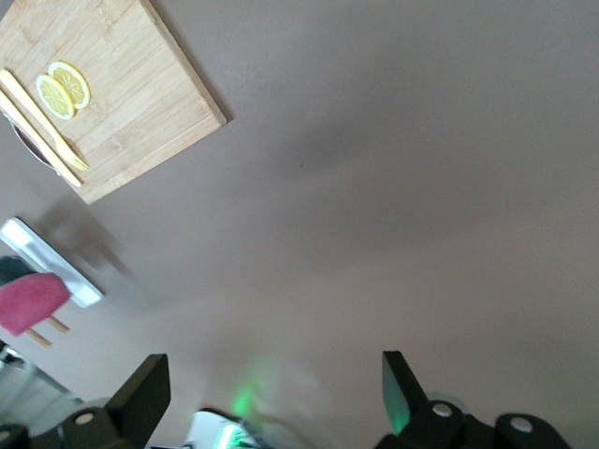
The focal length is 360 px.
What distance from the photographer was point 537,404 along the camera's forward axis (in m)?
0.560

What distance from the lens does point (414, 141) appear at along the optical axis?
0.386m

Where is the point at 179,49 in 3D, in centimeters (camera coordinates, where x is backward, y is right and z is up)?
(-39.9, -13.6, 19.7)

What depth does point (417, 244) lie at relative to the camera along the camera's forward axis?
0.460m

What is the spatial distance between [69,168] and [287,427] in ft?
2.437

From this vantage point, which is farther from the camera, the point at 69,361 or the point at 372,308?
the point at 69,361

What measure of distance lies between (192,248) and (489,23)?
497 mm

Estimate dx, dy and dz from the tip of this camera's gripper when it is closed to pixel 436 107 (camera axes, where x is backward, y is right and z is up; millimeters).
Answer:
(-195, 145, 178)

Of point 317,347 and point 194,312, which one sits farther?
point 194,312

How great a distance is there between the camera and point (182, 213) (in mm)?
559

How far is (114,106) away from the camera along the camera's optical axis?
18.05 inches

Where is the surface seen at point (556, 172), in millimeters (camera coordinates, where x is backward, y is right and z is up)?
(-359, 255, 54)

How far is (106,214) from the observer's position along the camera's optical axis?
619 millimetres

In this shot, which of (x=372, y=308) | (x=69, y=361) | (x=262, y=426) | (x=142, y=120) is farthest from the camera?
(x=69, y=361)

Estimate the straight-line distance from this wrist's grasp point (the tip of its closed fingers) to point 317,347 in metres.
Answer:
0.514

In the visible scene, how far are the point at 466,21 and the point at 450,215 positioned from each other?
0.202m

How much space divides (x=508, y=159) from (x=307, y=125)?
215 millimetres

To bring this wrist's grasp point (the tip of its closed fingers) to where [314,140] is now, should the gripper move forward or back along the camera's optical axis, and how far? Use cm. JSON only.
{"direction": "forward", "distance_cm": 25.7}

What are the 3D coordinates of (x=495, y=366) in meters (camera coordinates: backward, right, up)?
(-0.542, 0.293, -0.212)

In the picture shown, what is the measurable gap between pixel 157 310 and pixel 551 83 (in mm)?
741

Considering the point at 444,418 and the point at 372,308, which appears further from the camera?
the point at 372,308

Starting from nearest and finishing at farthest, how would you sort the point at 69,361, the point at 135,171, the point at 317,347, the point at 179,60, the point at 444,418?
the point at 444,418, the point at 179,60, the point at 135,171, the point at 317,347, the point at 69,361

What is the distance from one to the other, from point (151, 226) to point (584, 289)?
2.017 feet

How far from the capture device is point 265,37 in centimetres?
37.1

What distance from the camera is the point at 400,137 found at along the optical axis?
388 millimetres

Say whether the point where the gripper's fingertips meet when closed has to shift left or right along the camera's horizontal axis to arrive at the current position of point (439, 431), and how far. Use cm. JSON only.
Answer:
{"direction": "right", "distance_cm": 4.7}

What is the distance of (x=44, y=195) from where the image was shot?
2.111 feet
